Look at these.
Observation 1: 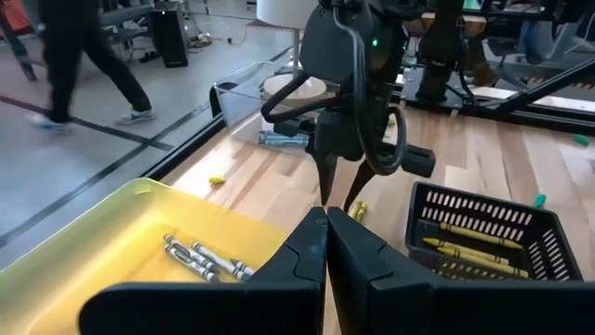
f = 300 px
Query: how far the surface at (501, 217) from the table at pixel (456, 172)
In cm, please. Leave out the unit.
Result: 13.6
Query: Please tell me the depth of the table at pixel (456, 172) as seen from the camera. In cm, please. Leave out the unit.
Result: 49.0
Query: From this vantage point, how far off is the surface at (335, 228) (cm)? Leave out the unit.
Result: 8.7
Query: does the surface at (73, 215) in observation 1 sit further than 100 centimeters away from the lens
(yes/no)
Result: Yes
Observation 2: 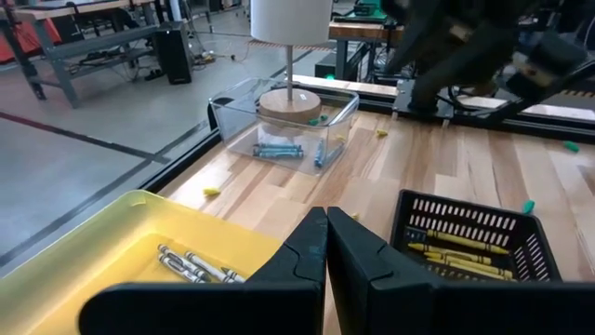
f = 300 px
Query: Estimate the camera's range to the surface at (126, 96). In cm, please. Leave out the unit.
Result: 325.2
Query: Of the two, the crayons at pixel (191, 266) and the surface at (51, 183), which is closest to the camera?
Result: crayons at pixel (191, 266)
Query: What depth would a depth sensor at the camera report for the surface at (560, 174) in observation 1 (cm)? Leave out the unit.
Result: 48.6
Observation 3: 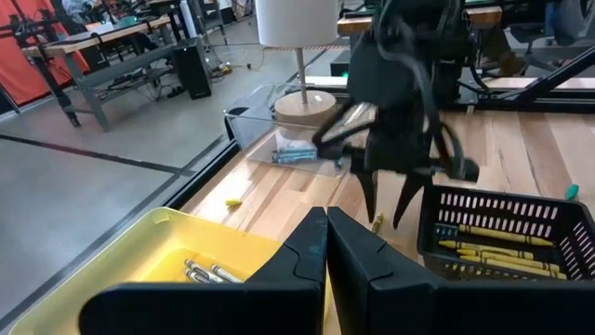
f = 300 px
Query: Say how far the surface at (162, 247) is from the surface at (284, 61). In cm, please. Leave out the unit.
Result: 439.8
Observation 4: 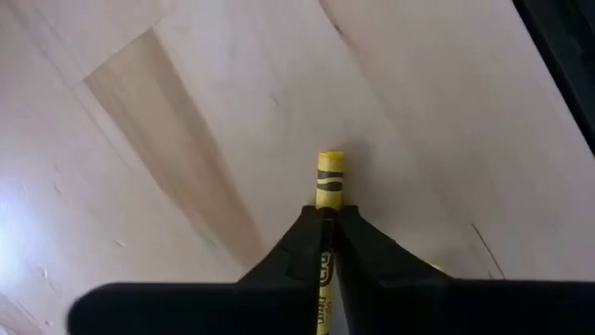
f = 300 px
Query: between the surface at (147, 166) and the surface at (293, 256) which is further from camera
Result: surface at (147, 166)
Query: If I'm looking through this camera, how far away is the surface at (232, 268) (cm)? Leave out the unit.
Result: 10.6
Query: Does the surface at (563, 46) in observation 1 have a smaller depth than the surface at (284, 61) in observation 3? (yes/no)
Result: Yes
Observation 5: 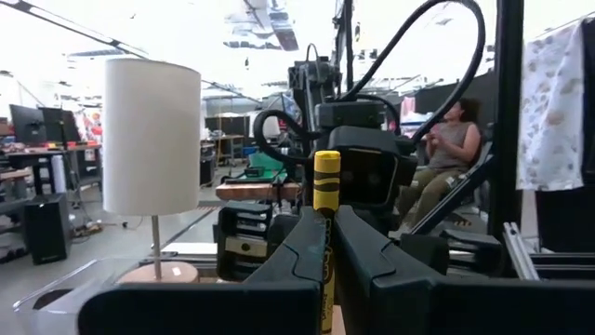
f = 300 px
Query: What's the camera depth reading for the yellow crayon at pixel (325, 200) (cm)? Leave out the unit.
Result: 10.1
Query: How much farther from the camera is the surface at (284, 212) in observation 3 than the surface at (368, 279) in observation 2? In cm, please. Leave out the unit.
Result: 39.1
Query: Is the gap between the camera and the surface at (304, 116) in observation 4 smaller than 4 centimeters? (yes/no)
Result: No
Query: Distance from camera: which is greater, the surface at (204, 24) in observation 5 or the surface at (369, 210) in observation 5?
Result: surface at (204, 24) in observation 5
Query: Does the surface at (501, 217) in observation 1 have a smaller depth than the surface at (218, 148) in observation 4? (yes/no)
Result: No
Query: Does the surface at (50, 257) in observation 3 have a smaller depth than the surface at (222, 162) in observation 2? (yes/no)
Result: No
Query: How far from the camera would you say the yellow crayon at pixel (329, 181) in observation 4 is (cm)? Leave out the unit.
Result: 9.2
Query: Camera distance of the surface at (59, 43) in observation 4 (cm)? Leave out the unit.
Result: 9.3
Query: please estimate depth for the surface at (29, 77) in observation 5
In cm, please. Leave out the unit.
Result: 431.2
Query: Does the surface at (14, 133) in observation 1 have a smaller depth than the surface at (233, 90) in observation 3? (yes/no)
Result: Yes
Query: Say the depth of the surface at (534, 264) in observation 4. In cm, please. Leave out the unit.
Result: 10.0
